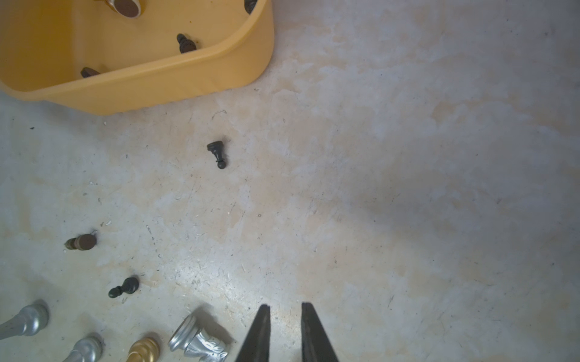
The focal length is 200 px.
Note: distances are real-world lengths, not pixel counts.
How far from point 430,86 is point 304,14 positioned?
130mm

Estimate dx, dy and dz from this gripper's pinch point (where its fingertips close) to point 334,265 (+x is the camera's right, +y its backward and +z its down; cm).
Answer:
(4.3, -8.7, 1.4)

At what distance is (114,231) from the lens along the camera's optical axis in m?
0.22

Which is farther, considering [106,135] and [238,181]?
[106,135]

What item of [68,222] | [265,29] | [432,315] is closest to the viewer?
[265,29]

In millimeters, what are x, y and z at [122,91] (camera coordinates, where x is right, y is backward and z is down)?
(-137, -169, -75)

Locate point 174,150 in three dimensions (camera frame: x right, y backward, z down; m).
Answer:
(-0.116, -0.210, -0.037)

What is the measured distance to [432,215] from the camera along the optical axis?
0.563 ft

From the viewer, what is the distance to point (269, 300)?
0.19 metres

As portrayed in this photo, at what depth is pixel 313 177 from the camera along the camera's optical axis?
188mm

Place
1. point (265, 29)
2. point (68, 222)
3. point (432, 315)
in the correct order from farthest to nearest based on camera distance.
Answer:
point (68, 222), point (432, 315), point (265, 29)

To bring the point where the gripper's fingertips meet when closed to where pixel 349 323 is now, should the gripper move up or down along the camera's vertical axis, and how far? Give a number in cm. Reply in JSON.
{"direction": "down", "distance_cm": 6.0}

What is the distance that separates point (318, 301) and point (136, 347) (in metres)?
0.18

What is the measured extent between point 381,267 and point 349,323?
0.06 m

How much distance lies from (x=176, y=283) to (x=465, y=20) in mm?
346

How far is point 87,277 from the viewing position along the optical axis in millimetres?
223

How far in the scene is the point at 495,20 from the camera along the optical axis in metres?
0.17

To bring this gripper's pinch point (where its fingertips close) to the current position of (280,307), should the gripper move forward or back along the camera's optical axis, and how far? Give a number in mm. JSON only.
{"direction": "forward", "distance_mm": 94}

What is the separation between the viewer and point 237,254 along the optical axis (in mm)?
197

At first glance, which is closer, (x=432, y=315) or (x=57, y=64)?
(x=432, y=315)

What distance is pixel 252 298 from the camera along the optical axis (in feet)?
0.64

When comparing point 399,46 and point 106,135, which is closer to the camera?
point 399,46

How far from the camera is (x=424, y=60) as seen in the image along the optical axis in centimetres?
17.6

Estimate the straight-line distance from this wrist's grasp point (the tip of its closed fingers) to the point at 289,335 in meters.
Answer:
0.12

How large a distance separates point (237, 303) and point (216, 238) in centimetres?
6.1

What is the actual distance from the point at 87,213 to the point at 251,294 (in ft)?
0.66

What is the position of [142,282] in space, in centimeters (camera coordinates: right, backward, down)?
(-15.1, -21.2, 9.1)
